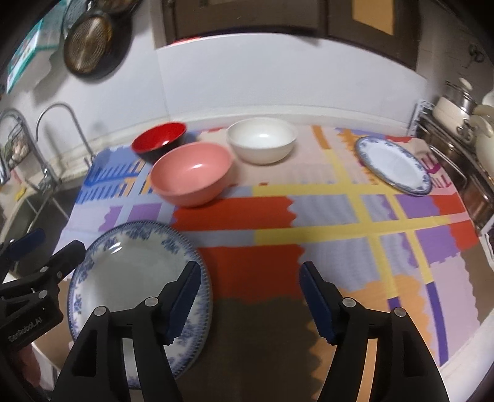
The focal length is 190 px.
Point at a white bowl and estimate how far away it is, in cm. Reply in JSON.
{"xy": [262, 141], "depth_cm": 36.9}
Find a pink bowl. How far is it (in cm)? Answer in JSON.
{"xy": [191, 173], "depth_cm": 30.3}
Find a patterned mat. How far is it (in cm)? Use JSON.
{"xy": [309, 216], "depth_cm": 25.8}
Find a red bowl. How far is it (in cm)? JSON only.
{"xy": [159, 138], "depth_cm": 36.0}
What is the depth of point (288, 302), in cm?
18.5
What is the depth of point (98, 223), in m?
0.265
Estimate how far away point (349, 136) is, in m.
0.402
